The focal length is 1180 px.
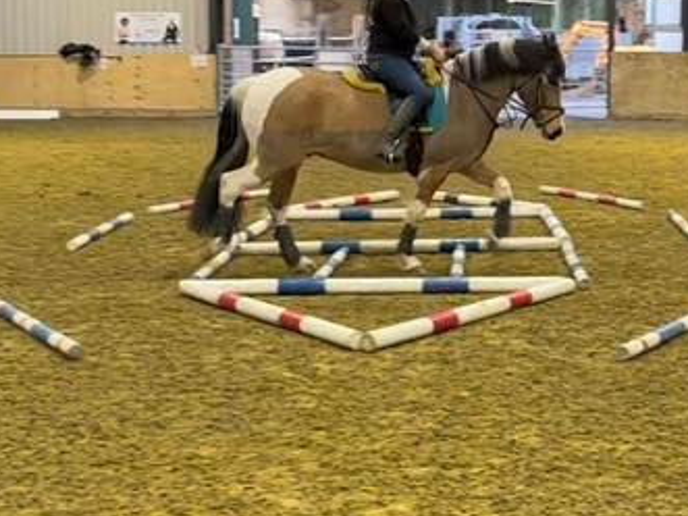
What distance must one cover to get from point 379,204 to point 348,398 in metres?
3.90

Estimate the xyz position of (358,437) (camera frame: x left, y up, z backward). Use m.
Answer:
(-0.05, -0.57, -3.84)

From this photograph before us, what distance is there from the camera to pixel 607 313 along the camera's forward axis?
18.2 feet

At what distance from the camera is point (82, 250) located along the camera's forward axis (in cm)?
752

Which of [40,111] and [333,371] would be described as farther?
[40,111]

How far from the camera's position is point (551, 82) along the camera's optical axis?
21.7 ft

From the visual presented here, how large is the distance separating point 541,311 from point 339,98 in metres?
1.62

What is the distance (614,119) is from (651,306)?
54.8 feet

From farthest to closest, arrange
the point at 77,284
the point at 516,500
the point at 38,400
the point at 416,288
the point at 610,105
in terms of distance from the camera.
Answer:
the point at 610,105
the point at 77,284
the point at 416,288
the point at 38,400
the point at 516,500

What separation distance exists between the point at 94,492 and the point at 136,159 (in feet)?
35.6

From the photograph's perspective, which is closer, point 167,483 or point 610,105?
point 167,483

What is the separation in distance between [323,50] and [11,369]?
20788 mm

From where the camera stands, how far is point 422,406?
164 inches

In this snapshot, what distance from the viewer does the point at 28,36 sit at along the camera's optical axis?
23.1 meters

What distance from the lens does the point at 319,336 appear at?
4.91 metres

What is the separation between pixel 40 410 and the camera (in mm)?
4223

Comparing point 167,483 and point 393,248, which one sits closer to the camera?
point 167,483

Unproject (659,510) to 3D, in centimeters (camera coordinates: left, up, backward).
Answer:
(-85, -67, -317)

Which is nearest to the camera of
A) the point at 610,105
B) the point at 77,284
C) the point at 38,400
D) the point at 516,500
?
the point at 516,500

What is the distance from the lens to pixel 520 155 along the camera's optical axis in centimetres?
1424

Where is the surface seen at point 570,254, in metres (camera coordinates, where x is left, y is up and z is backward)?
(-1.24, 0.02, -6.41)

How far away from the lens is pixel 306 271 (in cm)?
651

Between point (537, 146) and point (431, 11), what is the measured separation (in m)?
13.8
